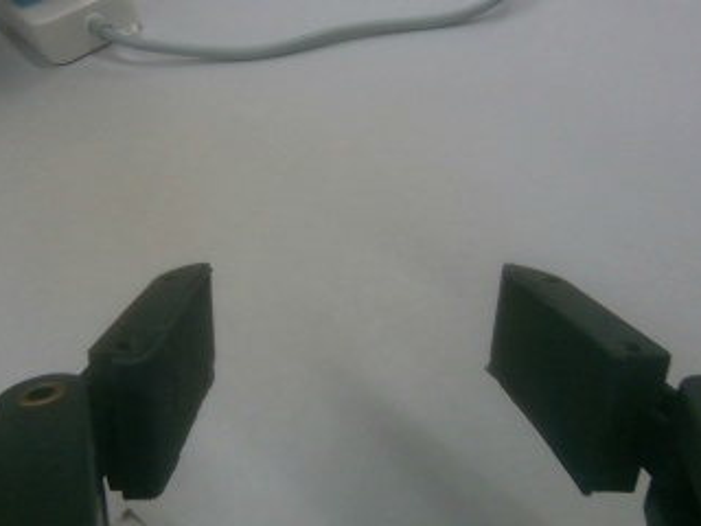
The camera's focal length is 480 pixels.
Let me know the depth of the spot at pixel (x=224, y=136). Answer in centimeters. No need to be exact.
24 cm
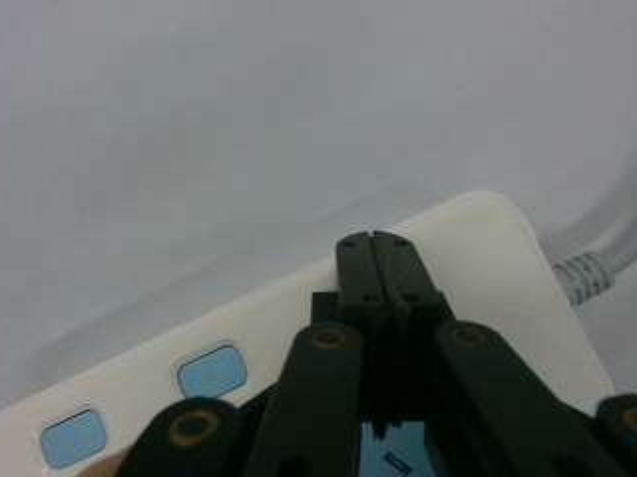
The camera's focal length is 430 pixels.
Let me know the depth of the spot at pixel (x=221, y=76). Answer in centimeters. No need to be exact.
16 cm
